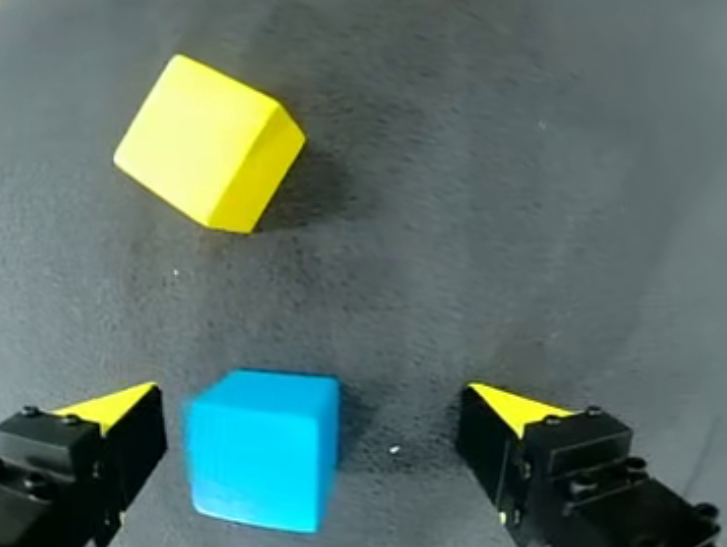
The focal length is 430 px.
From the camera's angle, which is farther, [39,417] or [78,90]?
[78,90]

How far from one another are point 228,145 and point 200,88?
0.60 inches

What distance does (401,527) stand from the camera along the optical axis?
112 millimetres

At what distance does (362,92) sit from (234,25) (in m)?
0.047

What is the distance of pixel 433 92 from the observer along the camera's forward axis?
0.350 feet

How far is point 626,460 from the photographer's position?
0.222ft

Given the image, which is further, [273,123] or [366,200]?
[366,200]

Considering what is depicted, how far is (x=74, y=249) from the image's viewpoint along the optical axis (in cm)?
11.7

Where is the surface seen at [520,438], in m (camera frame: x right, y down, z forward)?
(0.031, 0.032, 0.076)

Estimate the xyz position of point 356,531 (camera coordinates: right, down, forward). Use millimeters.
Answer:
(-1, 78, 113)

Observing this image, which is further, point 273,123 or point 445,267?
point 445,267

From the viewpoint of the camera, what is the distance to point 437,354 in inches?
4.30

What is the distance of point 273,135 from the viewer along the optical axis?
88 mm

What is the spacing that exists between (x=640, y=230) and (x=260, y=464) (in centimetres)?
11.4

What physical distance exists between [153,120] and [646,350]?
0.469 ft

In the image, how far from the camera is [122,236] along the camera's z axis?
115 millimetres

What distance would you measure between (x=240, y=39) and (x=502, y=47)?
77 mm

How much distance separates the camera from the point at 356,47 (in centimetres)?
10.8

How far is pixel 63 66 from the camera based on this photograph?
11.6 cm

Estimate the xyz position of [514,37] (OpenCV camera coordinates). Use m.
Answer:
(0.045, -0.066, 0.104)

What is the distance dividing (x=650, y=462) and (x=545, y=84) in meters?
0.121
